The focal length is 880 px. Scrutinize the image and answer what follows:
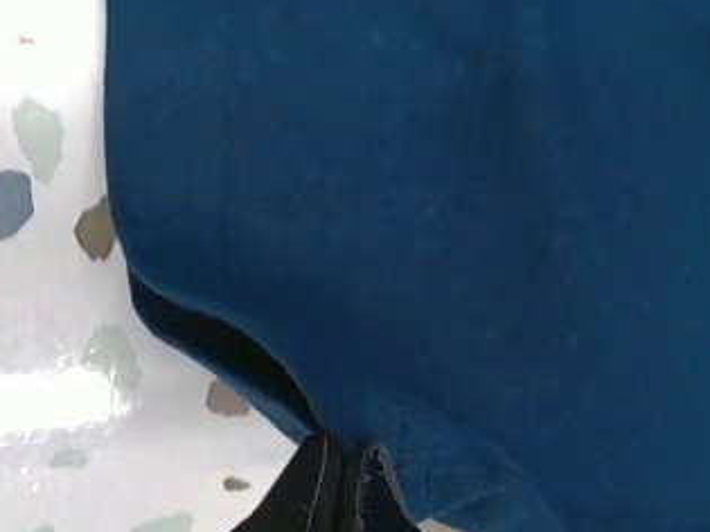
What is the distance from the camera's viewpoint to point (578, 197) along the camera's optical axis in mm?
208

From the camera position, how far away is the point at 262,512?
0.347 feet

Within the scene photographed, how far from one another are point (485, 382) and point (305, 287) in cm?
5.1

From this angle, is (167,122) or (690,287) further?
(690,287)

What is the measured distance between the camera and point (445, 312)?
211 mm

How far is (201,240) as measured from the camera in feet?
0.647

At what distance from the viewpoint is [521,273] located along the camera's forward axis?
21.1 cm

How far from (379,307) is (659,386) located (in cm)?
7.6

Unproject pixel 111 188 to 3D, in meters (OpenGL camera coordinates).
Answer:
(-0.052, 0.017, -0.193)

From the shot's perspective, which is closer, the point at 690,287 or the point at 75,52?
the point at 75,52

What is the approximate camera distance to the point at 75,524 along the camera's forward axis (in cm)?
20.7

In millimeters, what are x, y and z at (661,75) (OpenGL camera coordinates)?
(72, 45, -206)

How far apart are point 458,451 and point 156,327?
0.079 m

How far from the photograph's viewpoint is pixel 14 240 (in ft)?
0.636

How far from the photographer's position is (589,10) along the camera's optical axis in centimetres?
19.9

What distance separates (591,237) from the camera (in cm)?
21.1

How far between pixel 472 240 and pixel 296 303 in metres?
0.044

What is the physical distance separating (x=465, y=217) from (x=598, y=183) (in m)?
0.033

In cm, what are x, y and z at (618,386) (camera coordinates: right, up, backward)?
(6.7, -3.1, -21.9)

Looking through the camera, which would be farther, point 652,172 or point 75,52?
point 652,172
